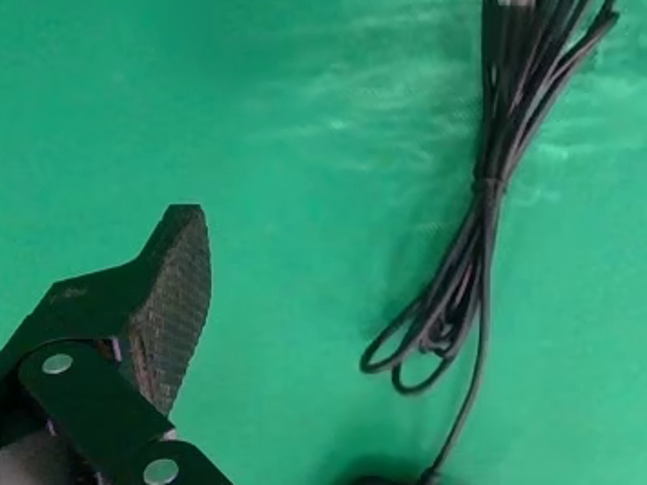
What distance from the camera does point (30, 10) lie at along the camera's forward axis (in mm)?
223

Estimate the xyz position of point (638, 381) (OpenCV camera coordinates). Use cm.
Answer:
(10.9, 4.8, 26.7)

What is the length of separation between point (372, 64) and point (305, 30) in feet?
0.07

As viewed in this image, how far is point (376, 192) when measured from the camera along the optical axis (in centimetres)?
24.3

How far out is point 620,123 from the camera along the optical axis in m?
0.24

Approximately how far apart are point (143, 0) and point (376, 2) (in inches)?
2.56

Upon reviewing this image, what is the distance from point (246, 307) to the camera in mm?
251

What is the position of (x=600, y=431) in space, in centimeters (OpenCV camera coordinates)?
(9.6, 6.6, 27.2)

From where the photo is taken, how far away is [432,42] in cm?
23.0

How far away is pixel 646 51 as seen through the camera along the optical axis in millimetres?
235

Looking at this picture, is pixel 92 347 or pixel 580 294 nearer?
pixel 92 347

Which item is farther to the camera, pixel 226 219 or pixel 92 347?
pixel 226 219

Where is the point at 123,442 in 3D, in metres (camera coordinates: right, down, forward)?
(-0.021, 0.021, 0.091)

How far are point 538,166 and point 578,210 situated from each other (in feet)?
0.07

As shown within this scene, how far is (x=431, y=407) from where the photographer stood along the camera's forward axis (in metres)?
0.26

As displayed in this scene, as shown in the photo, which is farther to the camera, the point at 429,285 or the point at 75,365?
the point at 429,285

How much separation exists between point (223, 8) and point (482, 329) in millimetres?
125

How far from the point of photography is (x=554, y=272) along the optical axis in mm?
253

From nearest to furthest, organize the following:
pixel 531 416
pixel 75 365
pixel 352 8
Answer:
pixel 75 365, pixel 352 8, pixel 531 416

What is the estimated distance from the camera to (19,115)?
0.23 metres

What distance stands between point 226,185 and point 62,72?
5.5 cm

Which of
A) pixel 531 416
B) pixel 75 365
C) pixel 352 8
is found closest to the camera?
pixel 75 365

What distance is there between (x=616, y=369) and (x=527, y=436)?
0.04 meters
